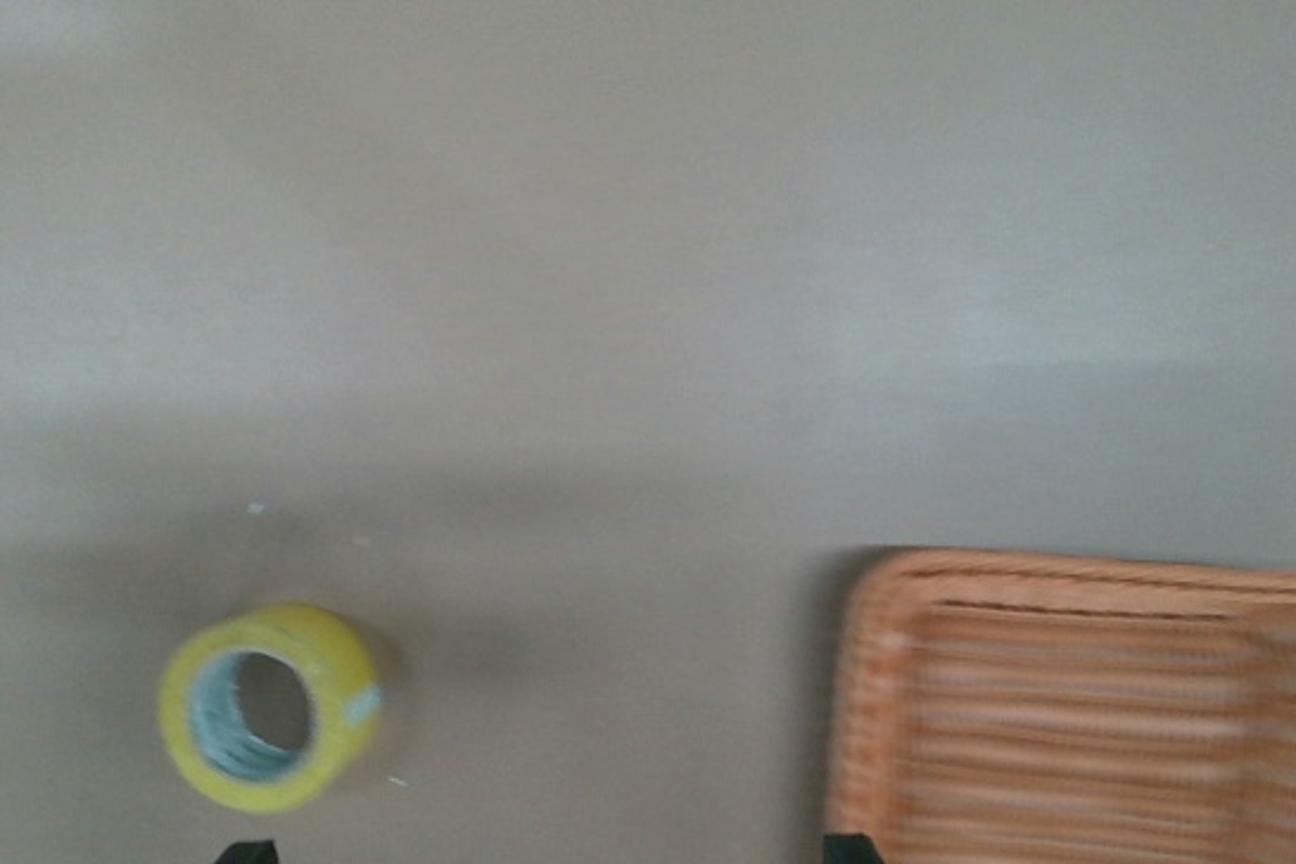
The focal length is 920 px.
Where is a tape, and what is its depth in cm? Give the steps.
Pixel: (219, 753)
Edges: (166, 749), (374, 673)
Span in pixels = sqrt((374 - 166)^2 + (749 - 673)^2) = 221 px
Actual span: about 11.6 cm
Distance from the camera = focal length * actual span / span in pixels = 920 * 11.6 / 221 = 48.3 cm
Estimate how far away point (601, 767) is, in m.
0.519
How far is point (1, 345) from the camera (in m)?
0.539
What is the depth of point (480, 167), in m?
0.488
